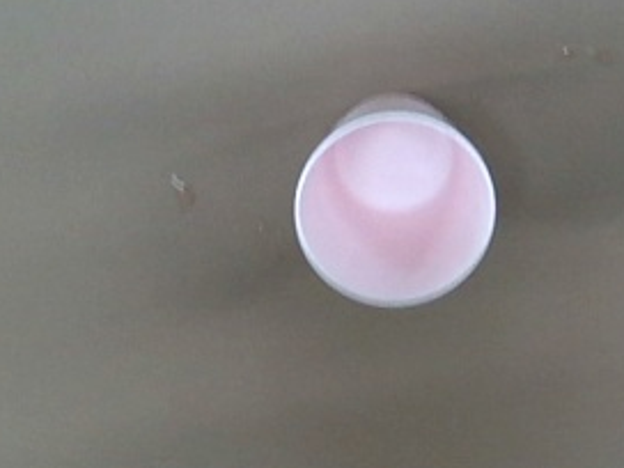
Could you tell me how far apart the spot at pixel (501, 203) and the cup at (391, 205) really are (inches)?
2.1
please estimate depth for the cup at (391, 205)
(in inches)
16.2
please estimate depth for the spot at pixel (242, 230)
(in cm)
42.6
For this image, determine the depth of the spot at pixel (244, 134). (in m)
0.410
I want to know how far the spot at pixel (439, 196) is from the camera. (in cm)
40.2
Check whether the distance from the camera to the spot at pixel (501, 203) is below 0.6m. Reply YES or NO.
YES
